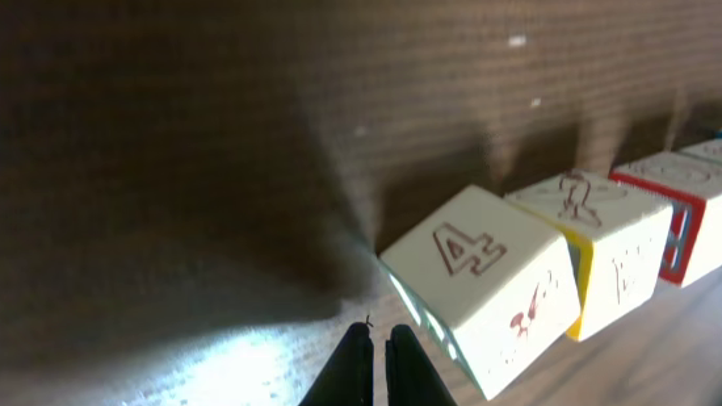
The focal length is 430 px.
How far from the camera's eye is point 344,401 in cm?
6.2

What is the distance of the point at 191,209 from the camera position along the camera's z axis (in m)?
0.078

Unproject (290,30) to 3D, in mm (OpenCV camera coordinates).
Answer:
(-12, -30, 74)

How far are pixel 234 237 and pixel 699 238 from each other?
0.407ft

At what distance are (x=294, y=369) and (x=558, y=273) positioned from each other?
0.211 feet

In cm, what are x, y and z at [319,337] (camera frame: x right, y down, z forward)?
(-1.0, 3.2, 10.3)

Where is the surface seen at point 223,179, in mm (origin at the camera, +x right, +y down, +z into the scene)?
(-25, -4, 78)

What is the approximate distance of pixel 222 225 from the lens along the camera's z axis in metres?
0.082

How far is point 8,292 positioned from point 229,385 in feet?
0.150

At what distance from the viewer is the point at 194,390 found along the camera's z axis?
92 mm

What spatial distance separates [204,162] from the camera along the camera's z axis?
0.248 feet

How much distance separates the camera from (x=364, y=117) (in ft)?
0.286

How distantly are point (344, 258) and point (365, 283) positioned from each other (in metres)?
0.010

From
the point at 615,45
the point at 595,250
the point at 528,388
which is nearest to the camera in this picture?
the point at 595,250

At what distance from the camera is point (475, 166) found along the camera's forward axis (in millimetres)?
106

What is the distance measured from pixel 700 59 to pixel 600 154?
0.173 feet

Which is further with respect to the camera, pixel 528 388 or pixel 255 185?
pixel 528 388

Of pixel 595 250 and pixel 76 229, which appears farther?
pixel 595 250

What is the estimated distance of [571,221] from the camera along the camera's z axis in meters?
0.097

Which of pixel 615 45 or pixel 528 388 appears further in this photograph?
pixel 528 388

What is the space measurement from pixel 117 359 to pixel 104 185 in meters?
0.034

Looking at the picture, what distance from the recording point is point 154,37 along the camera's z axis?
0.066 metres

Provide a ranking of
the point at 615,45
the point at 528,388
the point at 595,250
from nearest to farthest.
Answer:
1. the point at 595,250
2. the point at 615,45
3. the point at 528,388
